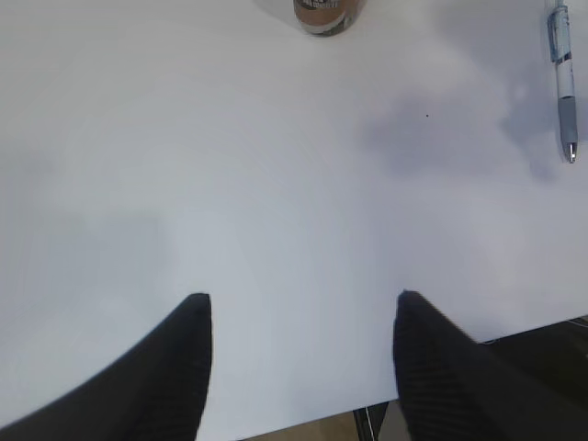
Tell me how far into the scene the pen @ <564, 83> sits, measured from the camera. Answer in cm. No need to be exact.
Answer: I'd say 38cm.
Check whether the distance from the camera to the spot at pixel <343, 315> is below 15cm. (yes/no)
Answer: no
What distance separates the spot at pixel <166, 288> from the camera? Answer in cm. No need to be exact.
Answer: That's 38cm.
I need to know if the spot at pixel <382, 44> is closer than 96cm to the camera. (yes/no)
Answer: yes
